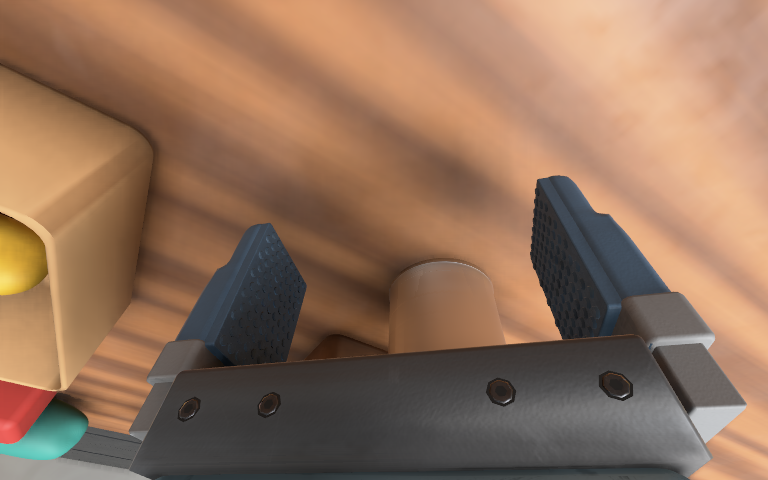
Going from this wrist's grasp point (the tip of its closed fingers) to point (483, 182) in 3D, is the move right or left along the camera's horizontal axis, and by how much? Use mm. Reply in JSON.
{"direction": "right", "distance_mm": 37}

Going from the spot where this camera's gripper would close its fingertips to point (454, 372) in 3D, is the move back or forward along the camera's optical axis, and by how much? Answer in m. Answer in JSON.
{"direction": "back", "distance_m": 0.070}

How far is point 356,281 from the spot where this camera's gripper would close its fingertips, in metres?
0.08

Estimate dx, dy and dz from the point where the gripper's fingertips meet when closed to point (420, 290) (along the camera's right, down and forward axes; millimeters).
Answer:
(11, 26, 40)

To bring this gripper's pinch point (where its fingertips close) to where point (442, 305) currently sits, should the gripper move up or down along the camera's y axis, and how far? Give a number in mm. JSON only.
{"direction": "down", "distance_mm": 31}

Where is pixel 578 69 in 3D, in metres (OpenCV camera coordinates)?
(0.068, -0.060, 0.118)

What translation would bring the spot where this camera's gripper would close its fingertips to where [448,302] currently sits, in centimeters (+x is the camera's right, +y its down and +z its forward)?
(2.3, 3.0, 3.0)

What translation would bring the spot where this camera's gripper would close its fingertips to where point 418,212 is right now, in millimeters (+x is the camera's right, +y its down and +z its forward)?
(9, -13, 32)

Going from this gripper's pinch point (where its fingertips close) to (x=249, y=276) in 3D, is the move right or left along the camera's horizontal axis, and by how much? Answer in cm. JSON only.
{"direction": "left", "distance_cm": 5.1}

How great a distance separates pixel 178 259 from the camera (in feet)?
0.63

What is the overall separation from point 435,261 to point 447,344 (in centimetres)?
4.9

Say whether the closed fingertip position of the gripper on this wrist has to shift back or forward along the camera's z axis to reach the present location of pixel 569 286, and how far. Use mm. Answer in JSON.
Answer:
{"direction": "back", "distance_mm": 40}

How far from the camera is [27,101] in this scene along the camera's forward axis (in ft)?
0.39

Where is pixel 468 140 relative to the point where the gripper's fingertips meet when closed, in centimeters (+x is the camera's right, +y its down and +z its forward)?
(2.7, -4.1, 0.6)

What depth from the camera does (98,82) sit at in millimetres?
128

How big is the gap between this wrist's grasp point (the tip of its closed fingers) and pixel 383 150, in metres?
0.04

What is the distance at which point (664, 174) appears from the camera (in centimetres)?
14.4

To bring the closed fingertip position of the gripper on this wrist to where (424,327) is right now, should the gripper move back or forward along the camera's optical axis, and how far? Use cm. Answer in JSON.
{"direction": "forward", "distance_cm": 2.3}

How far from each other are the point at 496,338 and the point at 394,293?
5.9cm

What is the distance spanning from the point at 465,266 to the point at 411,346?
0.179ft
